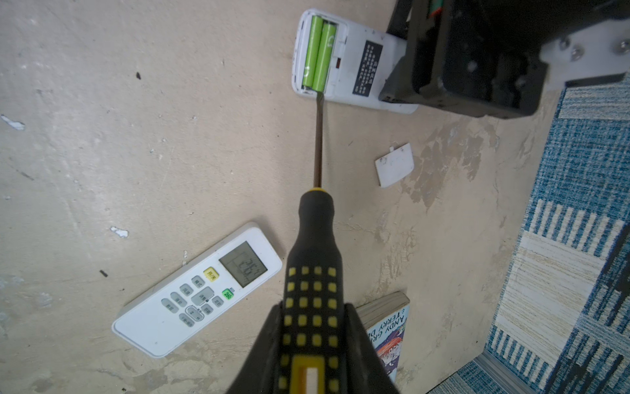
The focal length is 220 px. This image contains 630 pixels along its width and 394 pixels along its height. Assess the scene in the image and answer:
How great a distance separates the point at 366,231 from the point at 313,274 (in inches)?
7.90

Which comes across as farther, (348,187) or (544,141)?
(544,141)

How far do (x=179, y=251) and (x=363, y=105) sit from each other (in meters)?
0.197

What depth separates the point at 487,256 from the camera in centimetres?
41.7

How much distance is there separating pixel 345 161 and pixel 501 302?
59.2 centimetres

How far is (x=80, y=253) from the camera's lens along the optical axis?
159 millimetres

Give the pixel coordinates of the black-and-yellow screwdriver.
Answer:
(315, 273)

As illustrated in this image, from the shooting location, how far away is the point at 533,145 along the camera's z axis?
1.199 feet

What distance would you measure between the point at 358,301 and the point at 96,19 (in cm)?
34.4

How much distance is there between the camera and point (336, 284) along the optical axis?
8.0 centimetres

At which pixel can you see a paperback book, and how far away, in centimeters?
(388,334), 31.1 centimeters

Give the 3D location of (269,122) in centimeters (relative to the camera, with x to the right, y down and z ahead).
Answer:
(-3.5, -5.6, 18.4)

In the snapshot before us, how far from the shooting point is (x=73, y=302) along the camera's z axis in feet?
0.545

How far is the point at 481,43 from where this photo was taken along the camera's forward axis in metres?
0.102

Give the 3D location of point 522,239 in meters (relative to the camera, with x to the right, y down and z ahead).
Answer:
(0.451, 0.091, 0.474)

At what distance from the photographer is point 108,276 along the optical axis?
0.170 m

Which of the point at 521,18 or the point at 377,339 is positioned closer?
the point at 521,18

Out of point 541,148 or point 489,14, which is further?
point 541,148

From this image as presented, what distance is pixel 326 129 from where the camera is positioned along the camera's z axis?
0.678 ft
